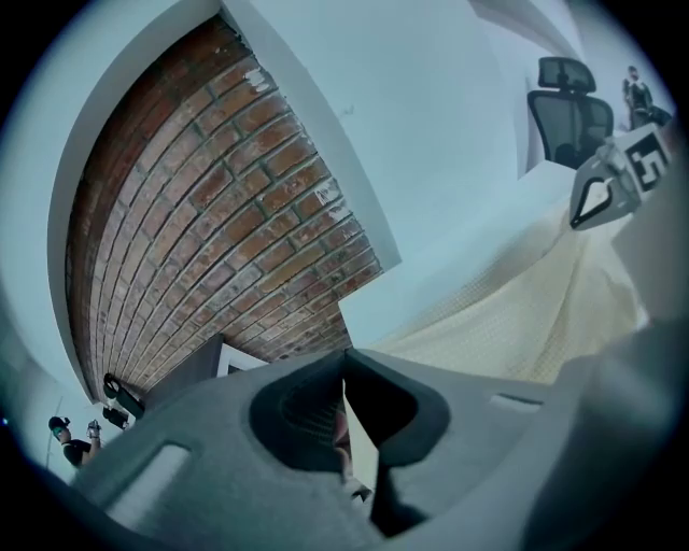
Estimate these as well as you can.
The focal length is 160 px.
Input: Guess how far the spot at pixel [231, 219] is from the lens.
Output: 13.3 inches
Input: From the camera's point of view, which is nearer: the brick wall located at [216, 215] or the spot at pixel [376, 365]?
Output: the spot at pixel [376, 365]
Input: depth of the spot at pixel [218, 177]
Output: 10.9 inches
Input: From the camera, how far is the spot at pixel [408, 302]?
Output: 9.6 inches
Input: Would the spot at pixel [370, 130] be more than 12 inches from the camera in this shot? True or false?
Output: false
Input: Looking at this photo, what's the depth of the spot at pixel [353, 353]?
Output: 3.8 inches
